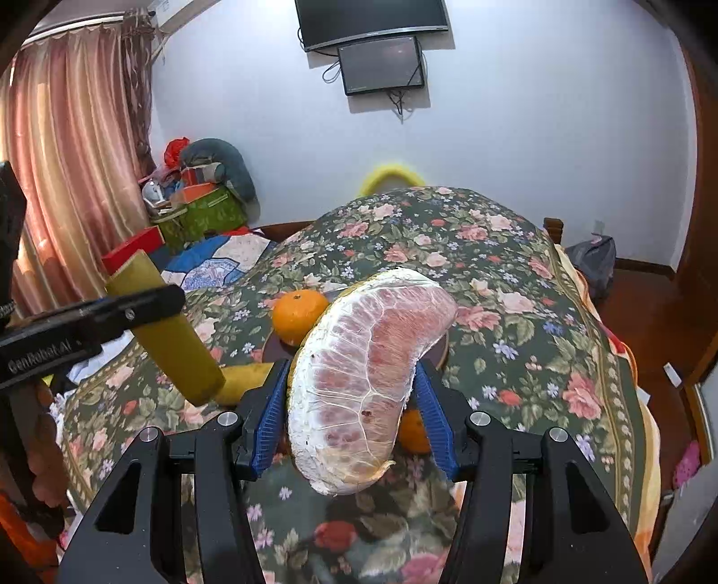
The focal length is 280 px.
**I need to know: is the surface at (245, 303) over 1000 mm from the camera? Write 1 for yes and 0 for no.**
0

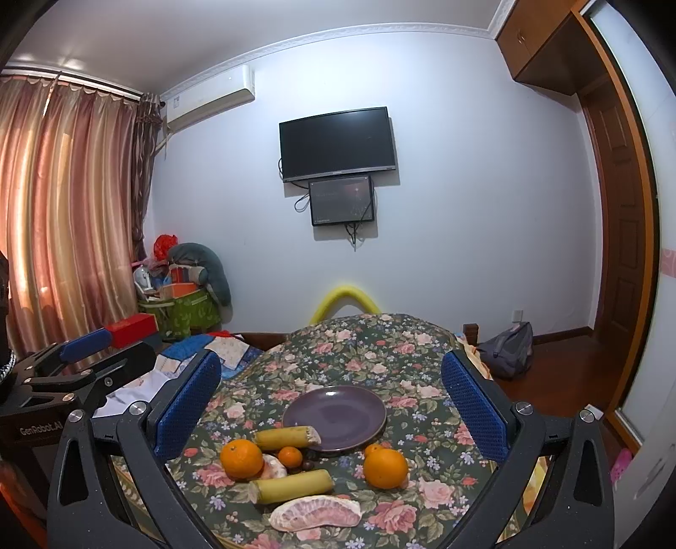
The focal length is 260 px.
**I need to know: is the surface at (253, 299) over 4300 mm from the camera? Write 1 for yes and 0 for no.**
0

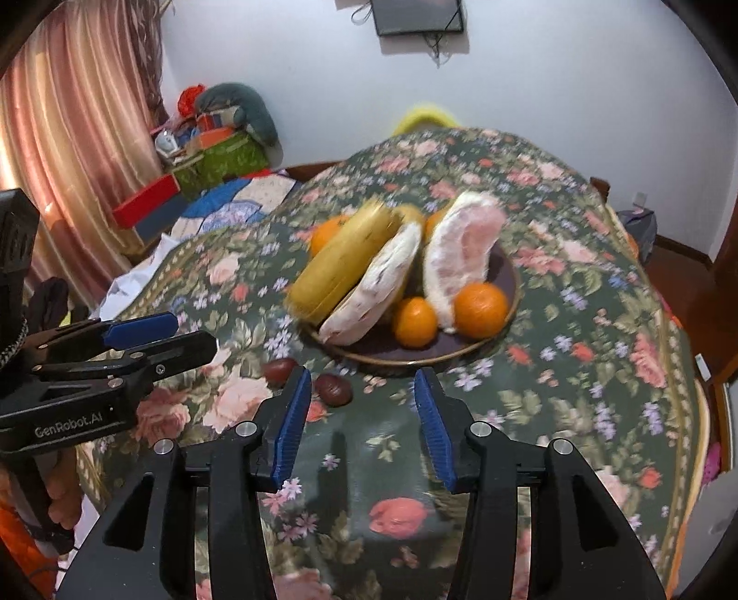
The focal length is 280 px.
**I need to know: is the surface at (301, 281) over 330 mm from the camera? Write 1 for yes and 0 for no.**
0

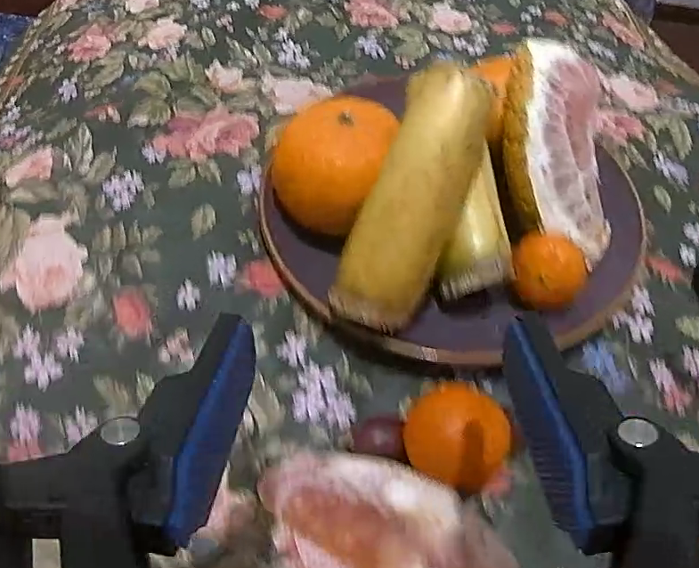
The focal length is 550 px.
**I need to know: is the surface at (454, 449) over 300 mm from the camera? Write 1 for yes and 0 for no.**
0

